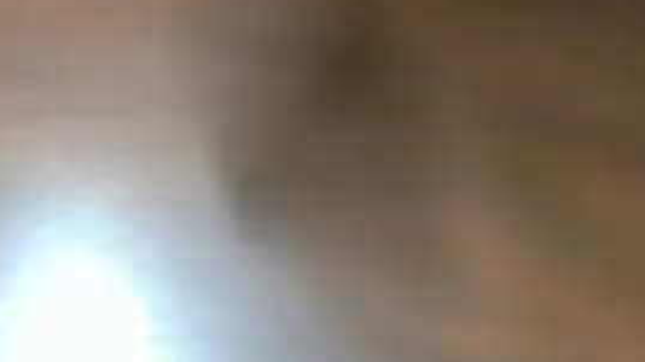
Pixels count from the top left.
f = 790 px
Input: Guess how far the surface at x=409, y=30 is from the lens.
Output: 14.8 cm
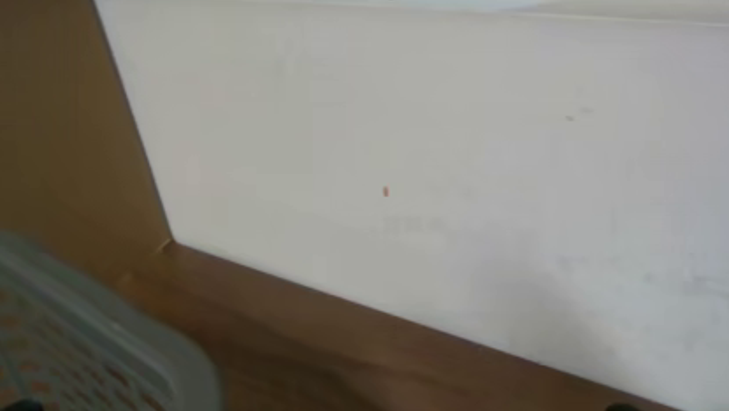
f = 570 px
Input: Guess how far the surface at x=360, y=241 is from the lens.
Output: 63.2 cm
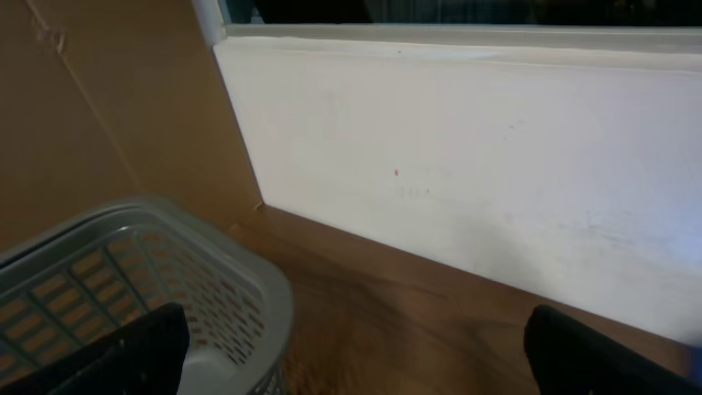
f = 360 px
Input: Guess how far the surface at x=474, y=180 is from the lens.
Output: 50.5 cm
